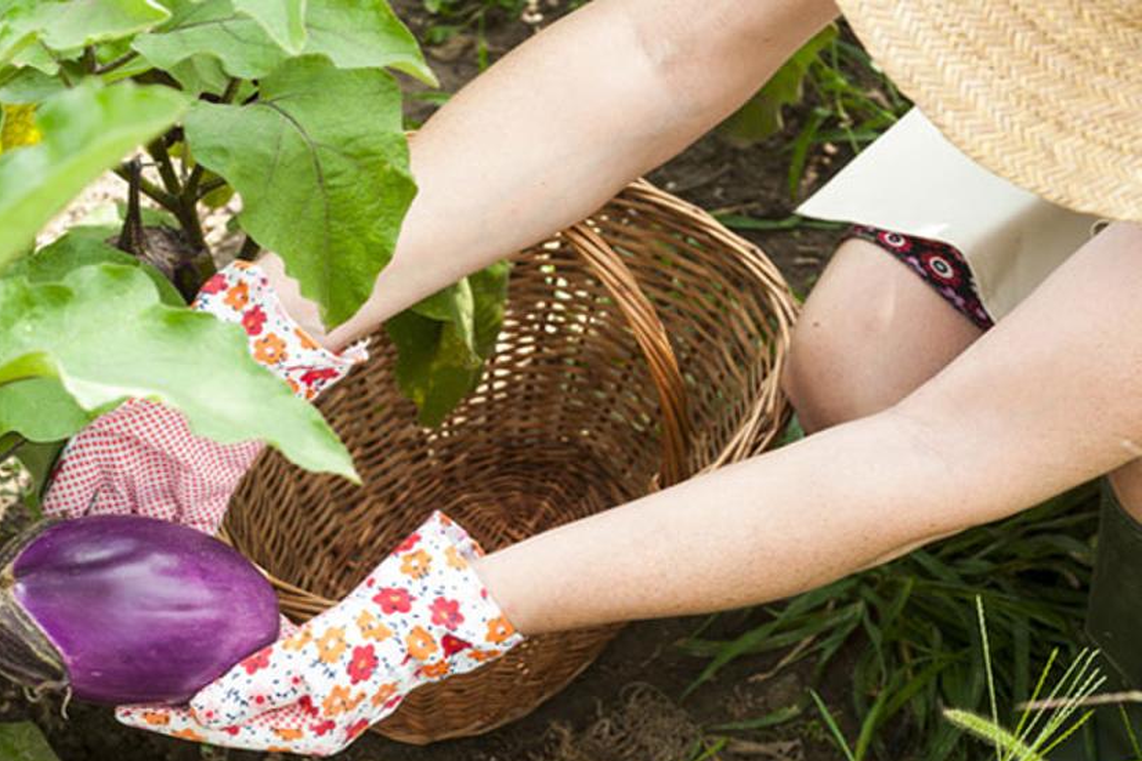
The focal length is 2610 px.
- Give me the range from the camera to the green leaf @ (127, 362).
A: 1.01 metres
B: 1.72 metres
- A: 1.01 metres
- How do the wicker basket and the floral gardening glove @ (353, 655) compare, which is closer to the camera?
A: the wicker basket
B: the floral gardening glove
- B: the floral gardening glove
